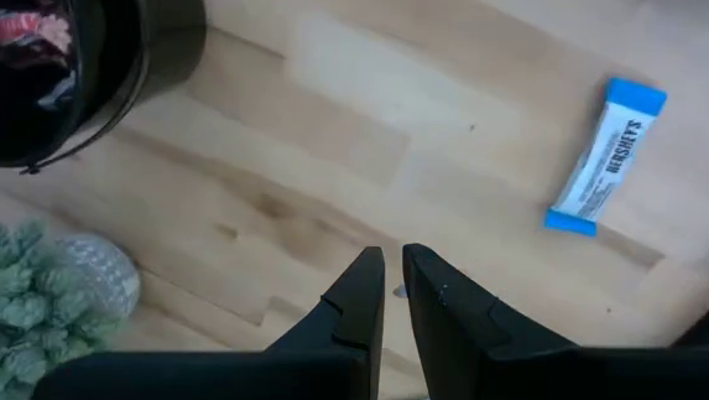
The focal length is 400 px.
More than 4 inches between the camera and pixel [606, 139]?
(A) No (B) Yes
(B) Yes
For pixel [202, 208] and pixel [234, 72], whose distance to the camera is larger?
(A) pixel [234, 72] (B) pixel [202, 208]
(B) pixel [202, 208]
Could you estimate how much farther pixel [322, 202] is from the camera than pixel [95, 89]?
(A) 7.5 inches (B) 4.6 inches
(B) 4.6 inches
